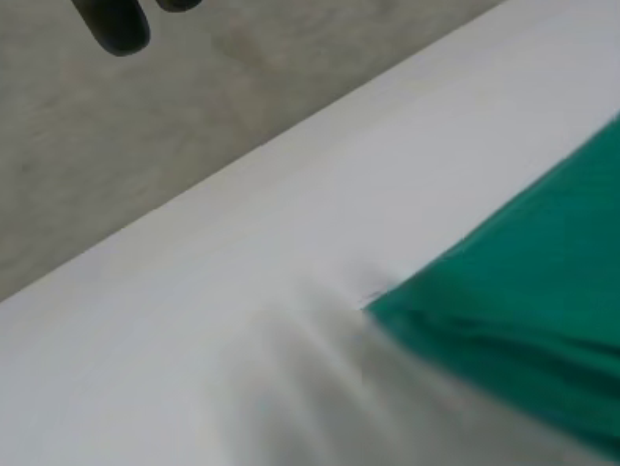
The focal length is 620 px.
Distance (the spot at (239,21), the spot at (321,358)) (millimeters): 425
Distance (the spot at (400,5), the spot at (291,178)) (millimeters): 290
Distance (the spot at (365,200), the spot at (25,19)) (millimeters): 372
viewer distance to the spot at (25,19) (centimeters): 58.1
